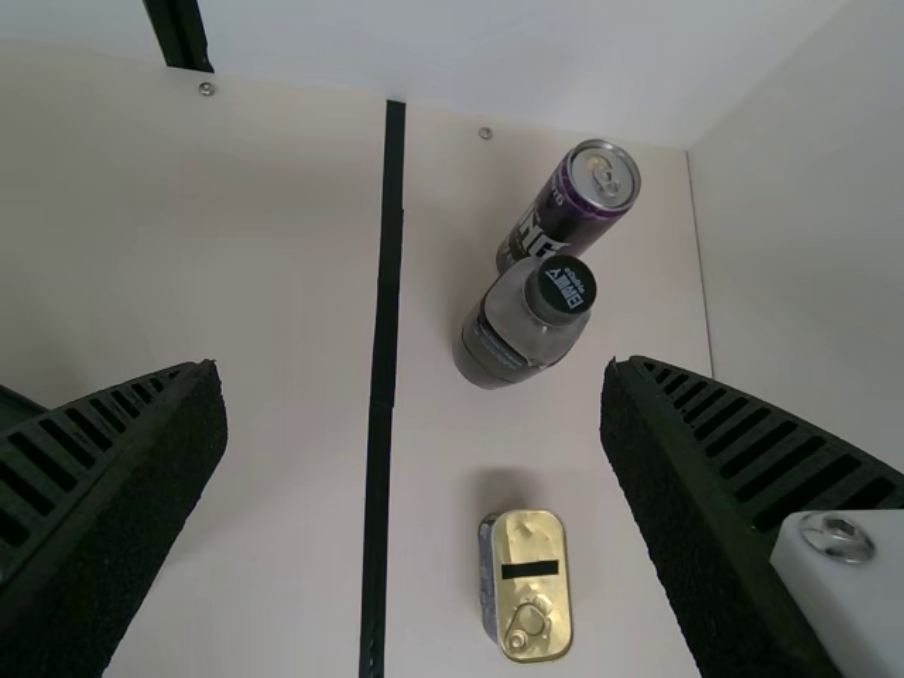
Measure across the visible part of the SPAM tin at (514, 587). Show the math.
Physical size ≈ 6.2 cm
Edges: (482, 590), (568, 582)
Apparent size = √((568 - 482)² + (590 - 582)²) = 86 px
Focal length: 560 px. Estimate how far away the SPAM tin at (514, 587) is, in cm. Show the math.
Depth = focal length × physical size / apparent size = 560 × 6.2 / 86 = 40.4 cm
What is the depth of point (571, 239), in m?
0.40
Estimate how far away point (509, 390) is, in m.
0.47
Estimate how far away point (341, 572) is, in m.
0.41
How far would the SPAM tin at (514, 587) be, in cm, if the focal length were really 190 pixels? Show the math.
Depth = focal length × physical size / apparent size = 190 × 6.2 / 86 = 13.7 cm
